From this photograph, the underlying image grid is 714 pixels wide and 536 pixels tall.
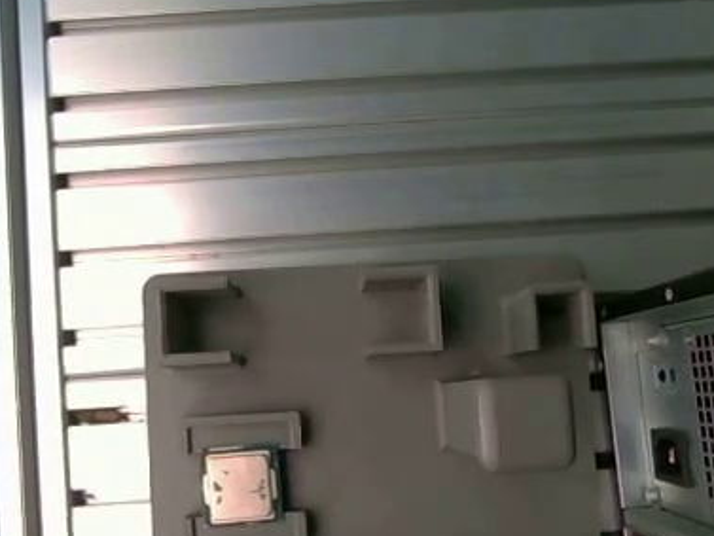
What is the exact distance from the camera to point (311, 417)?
1.185 feet

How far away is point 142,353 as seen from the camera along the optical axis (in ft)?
1.214

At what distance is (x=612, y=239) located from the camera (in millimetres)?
387

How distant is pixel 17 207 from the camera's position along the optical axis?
38.2cm

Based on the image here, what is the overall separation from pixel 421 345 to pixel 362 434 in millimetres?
62

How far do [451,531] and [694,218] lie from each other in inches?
7.97

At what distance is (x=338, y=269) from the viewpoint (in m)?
0.373

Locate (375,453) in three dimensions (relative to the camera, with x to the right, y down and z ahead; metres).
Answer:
(0.009, 0.091, 0.360)

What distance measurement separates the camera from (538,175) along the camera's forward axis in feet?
1.285

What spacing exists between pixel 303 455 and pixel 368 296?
0.276 feet

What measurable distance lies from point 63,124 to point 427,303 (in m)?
0.208

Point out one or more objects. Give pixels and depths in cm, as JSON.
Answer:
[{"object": "ribbed metal table", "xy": [500, 107], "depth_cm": 39.7}, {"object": "cpu", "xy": [243, 487], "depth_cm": 34.2}, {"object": "flat grey plastic holder tray", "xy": [347, 364], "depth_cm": 36.6}]

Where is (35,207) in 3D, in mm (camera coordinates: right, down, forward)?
(-162, -30, 379)

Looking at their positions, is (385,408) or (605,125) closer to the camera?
(385,408)

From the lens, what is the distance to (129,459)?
1.188 feet

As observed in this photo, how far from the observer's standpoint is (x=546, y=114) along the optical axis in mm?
397

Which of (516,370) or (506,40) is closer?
(516,370)

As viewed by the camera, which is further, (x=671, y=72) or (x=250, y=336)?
(x=671, y=72)
